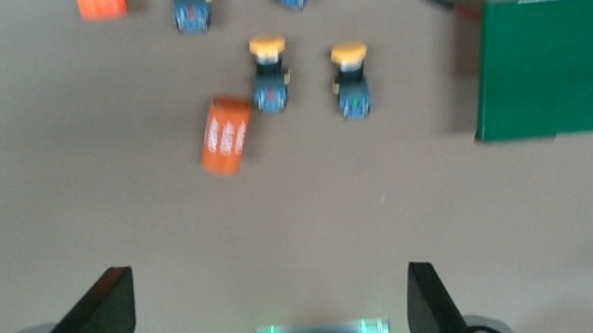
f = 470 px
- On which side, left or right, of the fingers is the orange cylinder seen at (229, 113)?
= left
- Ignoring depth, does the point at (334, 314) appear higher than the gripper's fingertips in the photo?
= no
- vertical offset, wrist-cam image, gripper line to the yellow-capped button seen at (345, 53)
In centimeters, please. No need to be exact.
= up by 8
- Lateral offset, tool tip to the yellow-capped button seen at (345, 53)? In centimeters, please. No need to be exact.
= right by 6
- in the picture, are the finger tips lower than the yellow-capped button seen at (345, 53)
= yes
